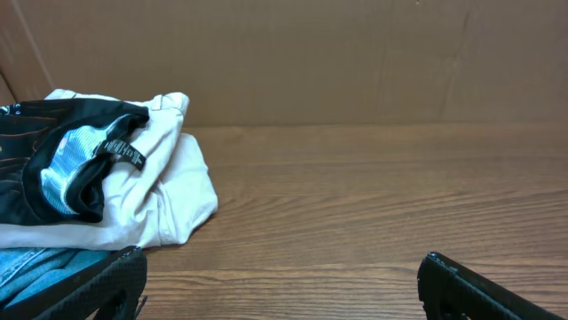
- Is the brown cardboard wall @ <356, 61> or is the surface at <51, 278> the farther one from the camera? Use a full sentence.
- Between the brown cardboard wall @ <356, 61> and the surface at <51, 278>, the one lying at greater depth is the brown cardboard wall @ <356, 61>.
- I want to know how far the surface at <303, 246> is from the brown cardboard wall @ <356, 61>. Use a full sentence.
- The segment joining the surface at <303, 246> and the brown cardboard wall @ <356, 61> has a length of 15.4 inches.
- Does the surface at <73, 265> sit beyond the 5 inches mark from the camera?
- Yes
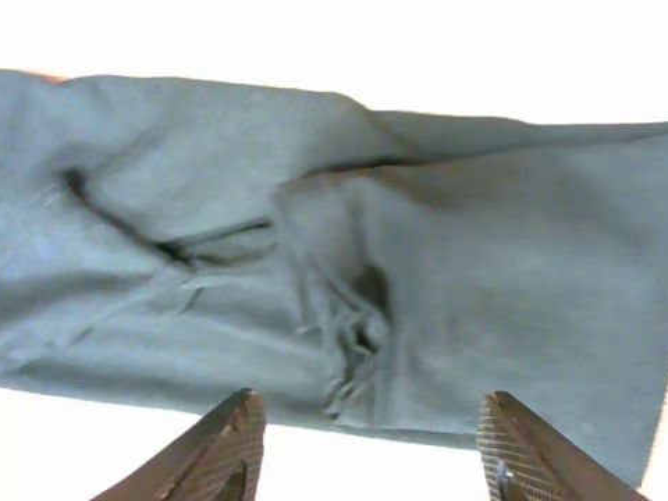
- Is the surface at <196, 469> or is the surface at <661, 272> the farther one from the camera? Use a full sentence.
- Between the surface at <196, 469> and the surface at <661, 272>, the one lying at greater depth is the surface at <661, 272>.
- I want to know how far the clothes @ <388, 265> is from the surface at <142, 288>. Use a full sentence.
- The segment joining the clothes @ <388, 265> and the surface at <142, 288> has a length of 5.4 inches.
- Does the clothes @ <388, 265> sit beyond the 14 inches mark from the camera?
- No
